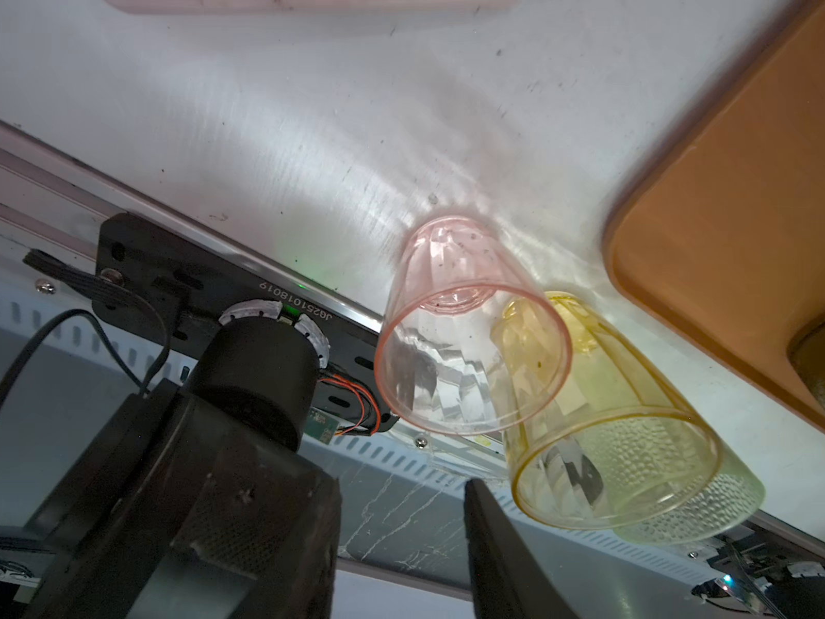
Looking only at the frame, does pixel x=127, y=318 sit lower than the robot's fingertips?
no

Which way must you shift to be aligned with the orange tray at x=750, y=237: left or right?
right

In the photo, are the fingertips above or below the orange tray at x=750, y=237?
below

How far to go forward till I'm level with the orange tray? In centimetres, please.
11.1

